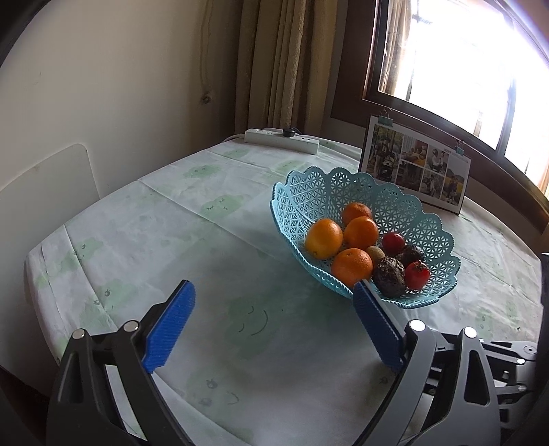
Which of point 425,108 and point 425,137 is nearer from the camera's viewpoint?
point 425,137

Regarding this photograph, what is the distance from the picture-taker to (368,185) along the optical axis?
27.8 cm

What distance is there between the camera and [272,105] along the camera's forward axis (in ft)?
2.320

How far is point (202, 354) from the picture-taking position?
0.413ft

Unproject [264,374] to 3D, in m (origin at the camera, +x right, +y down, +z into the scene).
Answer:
(-0.006, 0.104, 0.121)

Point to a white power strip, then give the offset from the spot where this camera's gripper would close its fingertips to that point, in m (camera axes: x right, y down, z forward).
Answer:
(281, 140), offset (0.021, -0.239, 0.350)

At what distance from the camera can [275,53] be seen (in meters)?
0.588

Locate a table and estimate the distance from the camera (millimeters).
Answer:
[178,240], 213 millimeters

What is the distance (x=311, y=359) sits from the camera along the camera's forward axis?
0.436ft

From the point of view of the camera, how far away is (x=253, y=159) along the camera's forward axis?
0.409 m

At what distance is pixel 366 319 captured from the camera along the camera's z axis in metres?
0.089

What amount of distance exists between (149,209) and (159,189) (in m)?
0.051

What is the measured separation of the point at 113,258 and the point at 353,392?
0.831 ft

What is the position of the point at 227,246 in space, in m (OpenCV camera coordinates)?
(-0.047, 0.023, 0.215)

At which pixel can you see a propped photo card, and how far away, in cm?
(417,165), 34.9 cm

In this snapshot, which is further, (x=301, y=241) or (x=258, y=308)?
(x=301, y=241)

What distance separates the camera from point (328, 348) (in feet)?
0.461

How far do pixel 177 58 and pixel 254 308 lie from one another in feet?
2.433

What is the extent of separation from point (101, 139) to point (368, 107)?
3.027ft

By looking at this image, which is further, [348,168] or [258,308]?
[348,168]
